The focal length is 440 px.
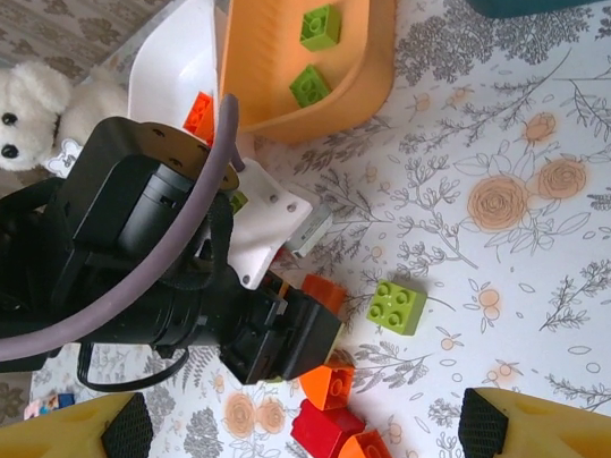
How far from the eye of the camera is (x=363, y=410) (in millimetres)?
332

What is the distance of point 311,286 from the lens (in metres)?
0.369

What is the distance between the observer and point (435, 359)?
0.307 metres

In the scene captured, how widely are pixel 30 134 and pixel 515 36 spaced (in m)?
0.523

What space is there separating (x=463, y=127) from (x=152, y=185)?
0.237 m

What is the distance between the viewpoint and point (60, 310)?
7.75 inches

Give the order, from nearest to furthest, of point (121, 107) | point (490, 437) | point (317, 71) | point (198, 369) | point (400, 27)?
1. point (490, 437)
2. point (400, 27)
3. point (317, 71)
4. point (198, 369)
5. point (121, 107)

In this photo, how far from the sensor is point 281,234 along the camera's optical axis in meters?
0.267

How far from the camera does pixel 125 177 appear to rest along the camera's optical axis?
18.7 cm

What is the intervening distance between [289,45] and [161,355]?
0.345 meters

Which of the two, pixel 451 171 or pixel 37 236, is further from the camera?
pixel 451 171

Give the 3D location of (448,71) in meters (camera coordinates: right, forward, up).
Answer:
(0.112, 0.350, 0.123)

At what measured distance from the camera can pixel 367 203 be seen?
371mm

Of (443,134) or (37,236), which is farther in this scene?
(443,134)

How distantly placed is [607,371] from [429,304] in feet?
0.366

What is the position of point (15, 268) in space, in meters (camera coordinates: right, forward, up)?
(-0.129, 0.193, -0.017)

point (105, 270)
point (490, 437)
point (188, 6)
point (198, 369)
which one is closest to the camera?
point (490, 437)

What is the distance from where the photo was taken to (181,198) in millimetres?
197

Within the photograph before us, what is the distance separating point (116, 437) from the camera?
2.99 inches

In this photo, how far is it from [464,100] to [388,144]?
0.220 feet

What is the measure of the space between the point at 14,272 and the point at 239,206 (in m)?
0.128

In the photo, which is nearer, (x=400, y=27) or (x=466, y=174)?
(x=466, y=174)

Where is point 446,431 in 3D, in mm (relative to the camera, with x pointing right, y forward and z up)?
(94, 292, -135)
